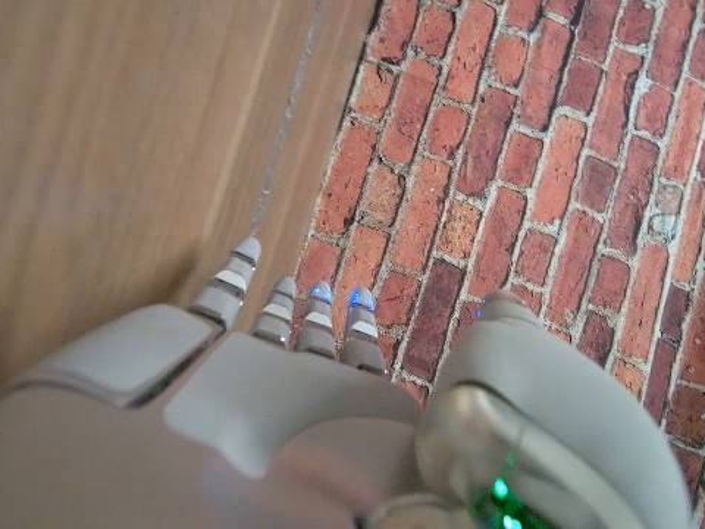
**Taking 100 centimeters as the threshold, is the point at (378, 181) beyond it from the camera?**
No.

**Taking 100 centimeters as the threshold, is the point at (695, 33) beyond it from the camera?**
No.

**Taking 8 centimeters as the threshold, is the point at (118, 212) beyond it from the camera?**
Yes.

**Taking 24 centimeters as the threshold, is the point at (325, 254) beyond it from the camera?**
Yes.

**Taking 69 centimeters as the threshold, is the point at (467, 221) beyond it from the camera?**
No.

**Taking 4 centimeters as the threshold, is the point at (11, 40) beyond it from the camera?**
Yes.

